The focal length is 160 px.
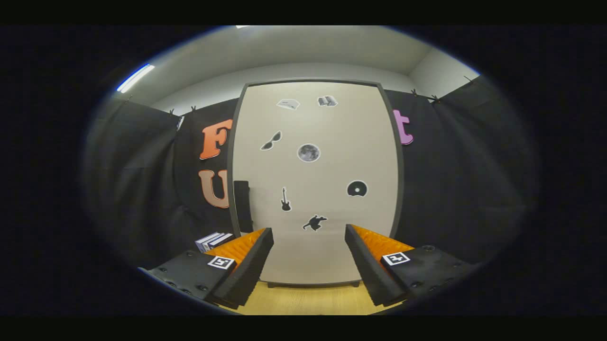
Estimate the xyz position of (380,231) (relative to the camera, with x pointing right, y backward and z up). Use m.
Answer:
(0.177, -0.325, -0.152)

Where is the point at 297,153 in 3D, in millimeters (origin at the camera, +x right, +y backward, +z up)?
(-21, -328, 58)

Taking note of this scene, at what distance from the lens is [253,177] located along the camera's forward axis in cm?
33.2

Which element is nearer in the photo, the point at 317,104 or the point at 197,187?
the point at 317,104

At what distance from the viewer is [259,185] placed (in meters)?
0.332

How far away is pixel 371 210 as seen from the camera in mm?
325

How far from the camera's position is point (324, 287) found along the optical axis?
465mm

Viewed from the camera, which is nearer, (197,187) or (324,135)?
(324,135)

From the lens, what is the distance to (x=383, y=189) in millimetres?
323

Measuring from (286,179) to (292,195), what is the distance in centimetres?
4.0

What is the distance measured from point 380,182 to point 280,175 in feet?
0.735

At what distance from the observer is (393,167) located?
323 mm

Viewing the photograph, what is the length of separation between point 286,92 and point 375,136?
9.76 inches

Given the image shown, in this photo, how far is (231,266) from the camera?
0.070 meters

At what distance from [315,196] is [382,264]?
255 mm

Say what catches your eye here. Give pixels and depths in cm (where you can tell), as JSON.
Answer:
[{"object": "counter", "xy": [308, 301]}, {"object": "closed cabinet door", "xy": [327, 128], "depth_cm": 32.7}]

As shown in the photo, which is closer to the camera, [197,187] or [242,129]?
[242,129]

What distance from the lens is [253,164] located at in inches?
13.07
